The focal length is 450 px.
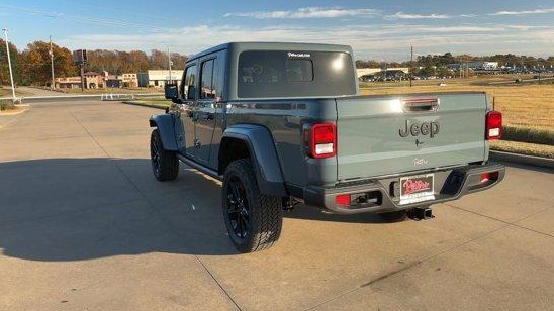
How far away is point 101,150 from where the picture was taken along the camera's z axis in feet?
36.2

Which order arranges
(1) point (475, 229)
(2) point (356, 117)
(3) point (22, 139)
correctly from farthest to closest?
(3) point (22, 139)
(1) point (475, 229)
(2) point (356, 117)

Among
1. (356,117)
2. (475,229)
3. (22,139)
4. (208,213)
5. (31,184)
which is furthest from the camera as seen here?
(22,139)

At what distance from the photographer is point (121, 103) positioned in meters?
39.3

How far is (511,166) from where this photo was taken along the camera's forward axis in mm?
7784

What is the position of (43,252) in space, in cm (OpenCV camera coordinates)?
(-223, 93, 441)

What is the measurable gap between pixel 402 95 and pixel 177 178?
4.93 m

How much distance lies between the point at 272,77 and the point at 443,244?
2520 millimetres

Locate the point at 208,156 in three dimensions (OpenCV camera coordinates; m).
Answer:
(-0.81, 0.01, 5.38)

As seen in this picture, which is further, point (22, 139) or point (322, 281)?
point (22, 139)

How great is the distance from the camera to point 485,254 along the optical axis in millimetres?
3994

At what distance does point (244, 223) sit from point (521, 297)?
2.38 m

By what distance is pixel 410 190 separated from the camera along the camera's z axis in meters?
3.63

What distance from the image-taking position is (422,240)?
4.40 meters

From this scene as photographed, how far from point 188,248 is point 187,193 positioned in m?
2.21

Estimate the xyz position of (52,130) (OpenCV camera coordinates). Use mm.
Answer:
(-8226, -909, 16831)

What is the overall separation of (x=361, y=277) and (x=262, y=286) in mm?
805

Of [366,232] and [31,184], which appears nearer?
[366,232]

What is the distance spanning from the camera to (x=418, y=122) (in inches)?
144

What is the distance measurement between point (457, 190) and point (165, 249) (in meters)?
2.75

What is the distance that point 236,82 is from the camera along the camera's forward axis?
15.8 ft

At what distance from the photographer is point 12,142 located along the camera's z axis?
43.6 ft

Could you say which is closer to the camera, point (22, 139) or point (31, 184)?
point (31, 184)
